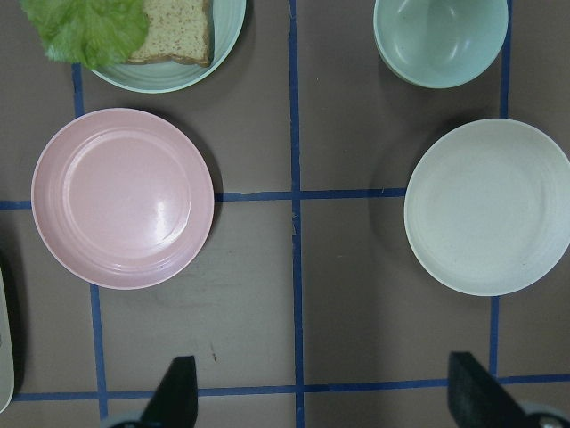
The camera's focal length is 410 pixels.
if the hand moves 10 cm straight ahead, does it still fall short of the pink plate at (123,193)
yes
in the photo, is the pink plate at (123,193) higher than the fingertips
yes
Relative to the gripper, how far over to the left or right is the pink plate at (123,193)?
left by 8.0 in
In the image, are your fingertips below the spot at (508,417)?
no
